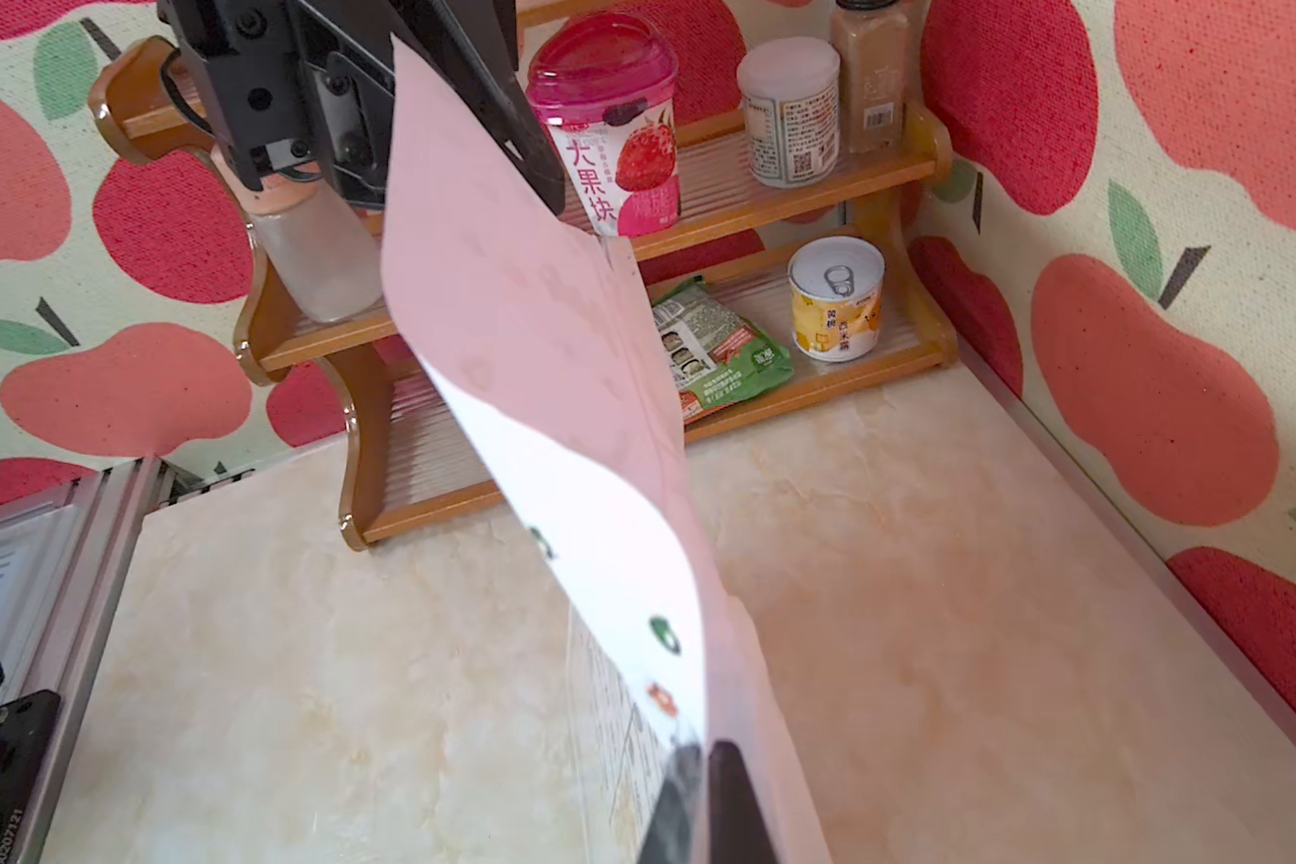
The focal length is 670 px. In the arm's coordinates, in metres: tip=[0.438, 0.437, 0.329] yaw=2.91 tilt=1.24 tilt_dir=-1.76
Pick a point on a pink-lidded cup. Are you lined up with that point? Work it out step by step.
Pink-lidded cup: pixel (603, 72)
Where the gripper would land if it went straight down: (701, 784)
Gap right in the image ≈ -0.065 m
Gap up in the image ≈ 0.372 m
Image right, in the arm's axes = (cos(yaw), sin(yaw)) = (cos(2.91), sin(2.91)) = (-0.973, 0.230)
Image up, in the arm's axes = (-sin(yaw), cos(yaw)) = (-0.230, -0.973)
Move = gap right × image right + gap up × image up = -0.065 × (-0.973, 0.230) + 0.372 × (-0.230, -0.973) = (-0.022, -0.377) m
Goal = tip + move = (0.438, 0.437) + (-0.022, -0.377) = (0.416, 0.060) m
Length of the move = √((-0.022)² + (-0.377)²) = 0.378 m
Lined up (within 0.02 m)? 0.378 ≥ 0.02, so no
